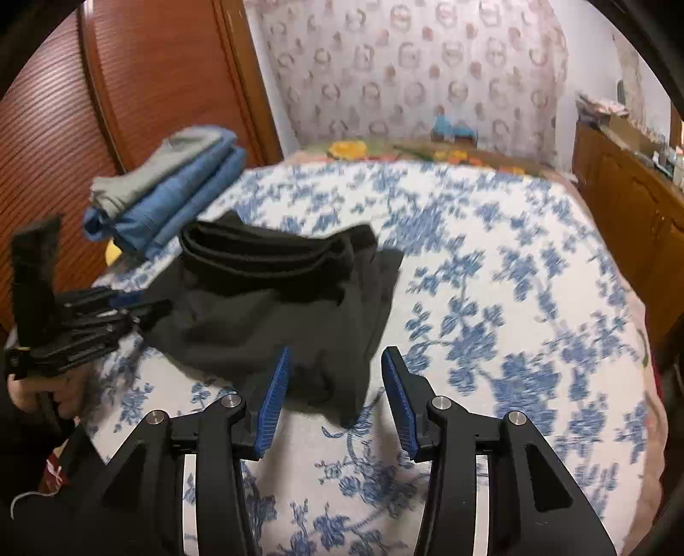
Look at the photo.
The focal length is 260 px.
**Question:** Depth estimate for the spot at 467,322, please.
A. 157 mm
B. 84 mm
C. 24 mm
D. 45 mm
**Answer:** A

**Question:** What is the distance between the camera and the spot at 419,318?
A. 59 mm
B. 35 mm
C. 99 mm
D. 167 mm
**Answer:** D

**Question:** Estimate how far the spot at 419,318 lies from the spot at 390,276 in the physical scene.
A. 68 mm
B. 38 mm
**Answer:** B

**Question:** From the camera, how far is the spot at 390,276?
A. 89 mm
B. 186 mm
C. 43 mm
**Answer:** B

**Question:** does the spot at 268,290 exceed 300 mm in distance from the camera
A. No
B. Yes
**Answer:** A

